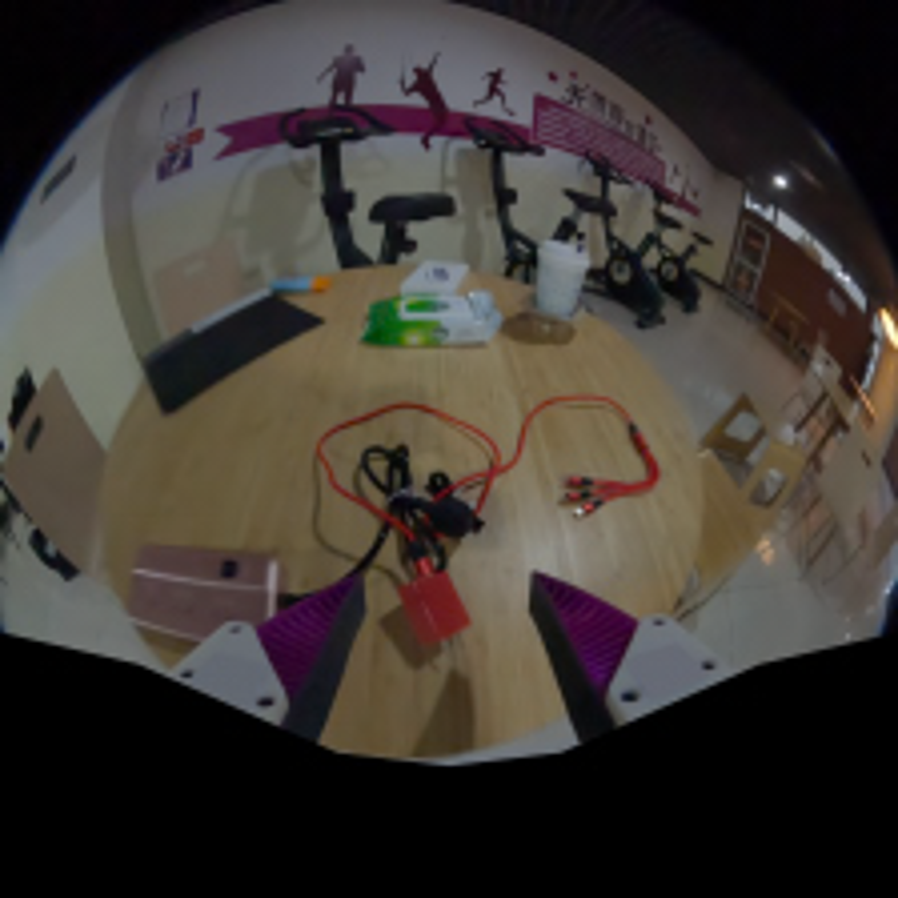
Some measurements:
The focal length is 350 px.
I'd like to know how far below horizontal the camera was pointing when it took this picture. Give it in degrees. 47
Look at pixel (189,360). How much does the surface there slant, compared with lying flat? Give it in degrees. 3
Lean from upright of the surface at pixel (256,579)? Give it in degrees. 90
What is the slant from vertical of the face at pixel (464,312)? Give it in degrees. 85
